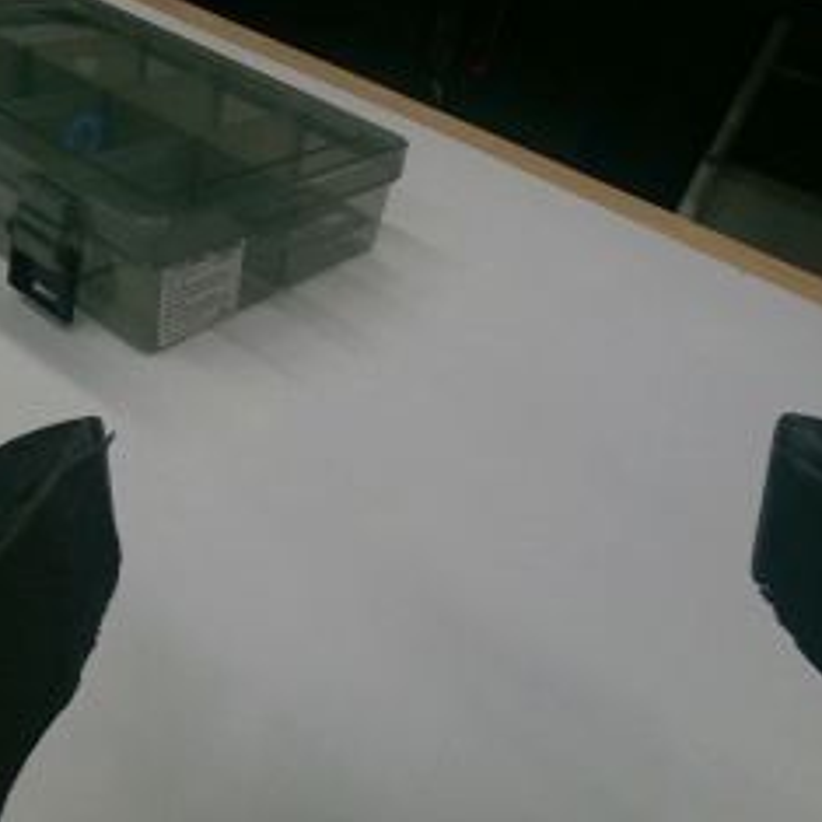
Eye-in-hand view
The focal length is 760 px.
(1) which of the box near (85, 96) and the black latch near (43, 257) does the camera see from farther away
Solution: It would be the box.
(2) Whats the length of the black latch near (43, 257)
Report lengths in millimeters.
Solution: 40 millimeters, roughly.
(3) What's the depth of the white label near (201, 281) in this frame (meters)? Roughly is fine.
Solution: Roughly 0.23 meters from the viewpoint.
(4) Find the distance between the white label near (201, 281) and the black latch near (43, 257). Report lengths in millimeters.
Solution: approx 46 millimeters
